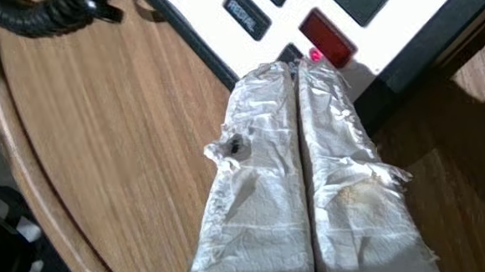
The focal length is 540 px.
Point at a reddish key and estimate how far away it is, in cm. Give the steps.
Pixel: (328, 38)
Edge pixels: (305, 18), (349, 61)
Size in the image = √((349 - 305)² + (61 - 18)²) = 62 px
Real size ≈ 1.5 cm
Depth = focal length × real size / size in the image = 540 × 1.5 / 62 = 13.1 cm
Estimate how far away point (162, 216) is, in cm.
23.0
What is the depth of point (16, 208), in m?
0.554
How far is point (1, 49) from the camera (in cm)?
26.6
